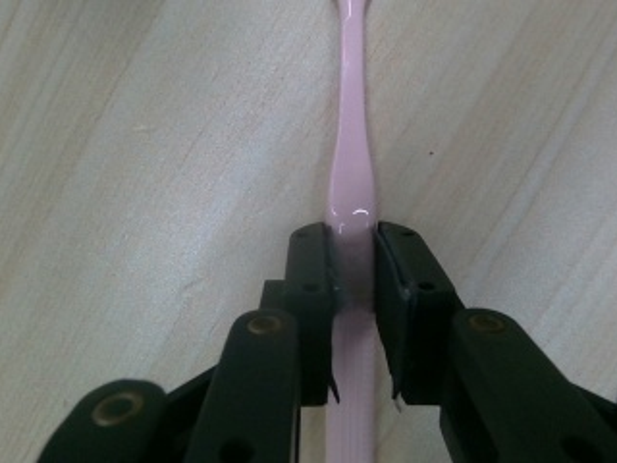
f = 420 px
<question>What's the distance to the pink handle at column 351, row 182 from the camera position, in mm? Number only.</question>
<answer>107</answer>
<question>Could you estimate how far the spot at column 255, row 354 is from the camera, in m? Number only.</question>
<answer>0.063</answer>
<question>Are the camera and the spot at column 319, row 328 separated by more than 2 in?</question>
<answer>yes</answer>
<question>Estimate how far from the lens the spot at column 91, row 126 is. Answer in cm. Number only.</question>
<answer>11.1</answer>
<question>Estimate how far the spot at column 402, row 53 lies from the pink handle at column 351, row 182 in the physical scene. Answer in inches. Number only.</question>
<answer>1.4</answer>
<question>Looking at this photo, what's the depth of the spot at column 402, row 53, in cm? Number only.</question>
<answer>10.7</answer>
